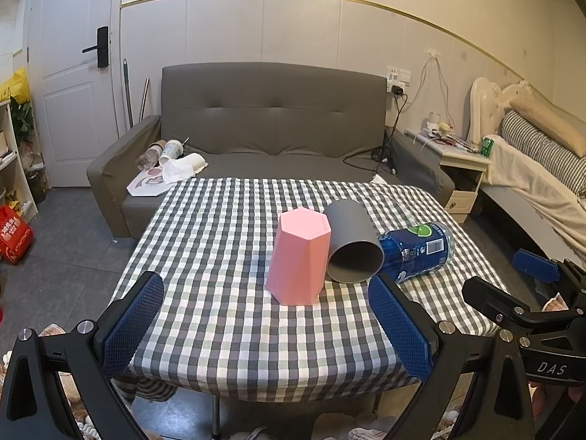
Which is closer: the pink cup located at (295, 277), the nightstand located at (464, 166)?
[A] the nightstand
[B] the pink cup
B
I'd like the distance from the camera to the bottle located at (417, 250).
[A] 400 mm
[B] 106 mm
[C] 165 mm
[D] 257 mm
D
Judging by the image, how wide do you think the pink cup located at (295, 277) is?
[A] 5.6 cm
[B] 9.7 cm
A
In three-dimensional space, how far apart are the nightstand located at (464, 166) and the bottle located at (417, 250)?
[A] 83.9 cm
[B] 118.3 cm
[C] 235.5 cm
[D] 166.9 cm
B
